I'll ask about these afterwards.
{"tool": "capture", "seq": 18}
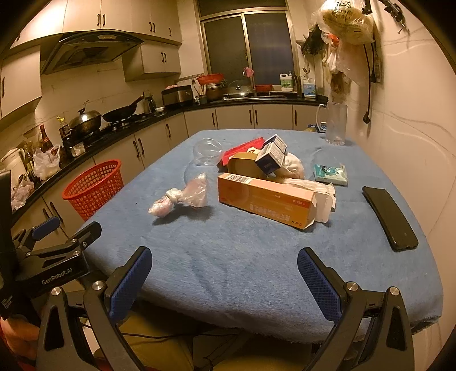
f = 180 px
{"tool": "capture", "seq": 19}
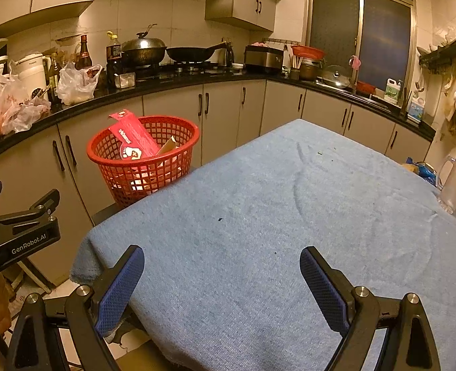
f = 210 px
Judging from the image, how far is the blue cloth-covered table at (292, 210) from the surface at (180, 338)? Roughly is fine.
Somewhere around 23 cm.

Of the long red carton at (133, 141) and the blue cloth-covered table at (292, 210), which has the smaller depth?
The blue cloth-covered table.

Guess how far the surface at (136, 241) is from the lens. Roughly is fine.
22 cm or so.

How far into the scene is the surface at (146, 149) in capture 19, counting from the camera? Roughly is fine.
It's 37 cm away.

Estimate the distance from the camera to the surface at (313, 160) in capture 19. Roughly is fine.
I'd estimate 43 cm.

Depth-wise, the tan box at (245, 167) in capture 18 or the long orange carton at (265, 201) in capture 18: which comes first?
The long orange carton, by the look of it.

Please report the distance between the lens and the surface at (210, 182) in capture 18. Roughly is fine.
It's roughly 38 cm from the lens.

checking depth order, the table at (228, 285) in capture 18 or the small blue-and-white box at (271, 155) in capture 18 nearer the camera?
The table, it seems.

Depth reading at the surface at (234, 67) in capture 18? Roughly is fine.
The camera is 173 cm from the surface at (234, 67) in capture 18.

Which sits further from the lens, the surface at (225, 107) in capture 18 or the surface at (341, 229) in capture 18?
That's the surface at (225, 107) in capture 18.

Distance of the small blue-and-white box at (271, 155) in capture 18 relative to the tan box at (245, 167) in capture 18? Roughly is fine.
Somewhere around 6 cm.

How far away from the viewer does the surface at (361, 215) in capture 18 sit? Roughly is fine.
Roughly 23 cm from the viewpoint.

